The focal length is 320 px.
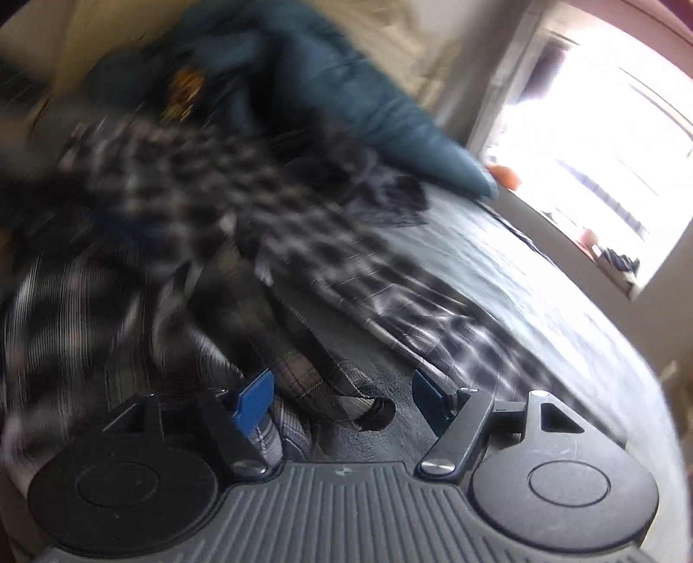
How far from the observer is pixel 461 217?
0.964m

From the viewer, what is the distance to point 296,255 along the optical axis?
0.367 metres

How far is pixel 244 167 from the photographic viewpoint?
0.514 m

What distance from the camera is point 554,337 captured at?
0.574 m

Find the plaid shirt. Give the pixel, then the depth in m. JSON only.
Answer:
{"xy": [390, 277], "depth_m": 0.434}

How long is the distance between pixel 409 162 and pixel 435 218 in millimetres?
343

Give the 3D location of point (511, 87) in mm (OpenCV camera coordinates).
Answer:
(1126, -1416, 1627)

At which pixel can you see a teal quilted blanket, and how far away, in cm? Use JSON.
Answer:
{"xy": [355, 95], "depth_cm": 79.2}

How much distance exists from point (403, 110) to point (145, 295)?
1028 mm

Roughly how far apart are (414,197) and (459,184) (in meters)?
0.562

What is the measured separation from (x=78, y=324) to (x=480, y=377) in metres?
0.402

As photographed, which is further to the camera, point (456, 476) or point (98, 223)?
point (98, 223)

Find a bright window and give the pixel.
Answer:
(607, 143)

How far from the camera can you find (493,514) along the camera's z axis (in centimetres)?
4.3

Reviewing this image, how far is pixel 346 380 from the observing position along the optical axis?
201 millimetres

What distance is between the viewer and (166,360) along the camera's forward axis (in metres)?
0.195

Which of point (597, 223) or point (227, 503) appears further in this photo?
point (597, 223)

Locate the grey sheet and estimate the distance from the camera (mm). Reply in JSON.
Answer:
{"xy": [497, 269], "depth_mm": 725}

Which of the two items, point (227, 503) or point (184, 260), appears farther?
point (184, 260)

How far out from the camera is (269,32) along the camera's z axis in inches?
25.50

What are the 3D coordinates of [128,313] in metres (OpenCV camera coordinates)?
(-0.165, 0.012, 0.207)
